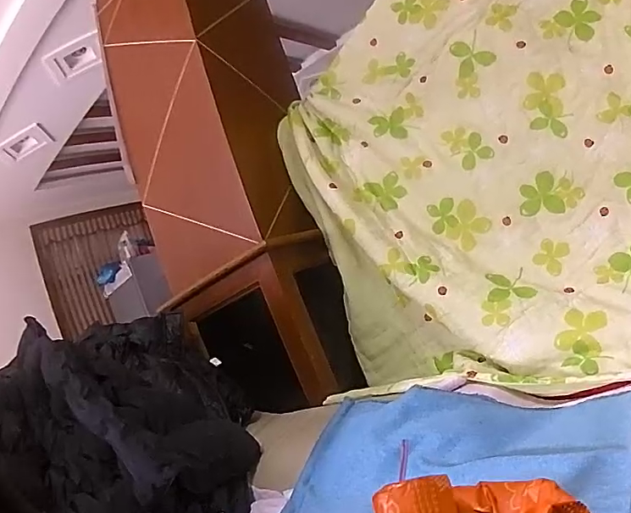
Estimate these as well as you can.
(1) What's the depth to the point at 607,29?
Solution: 85cm
(2) Work out how far the point at 107,21 is from the point at 76,230.
Solution: 348cm
(3) I want to know how far the point at 628,248 is from the point at 203,178.
Solution: 95cm
(4) Tell me: the point at 628,248 or the point at 107,21, which is nearer the camera?
Solution: the point at 628,248
